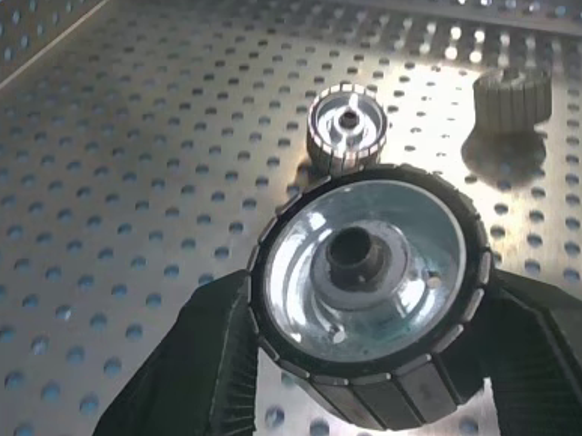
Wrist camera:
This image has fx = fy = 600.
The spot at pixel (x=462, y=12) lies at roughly 36 centimetres from the camera.
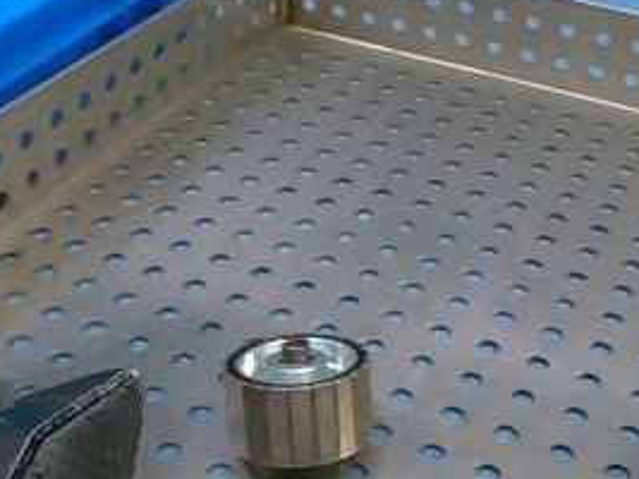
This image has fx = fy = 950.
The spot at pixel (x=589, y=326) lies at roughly 28 centimetres from the camera.
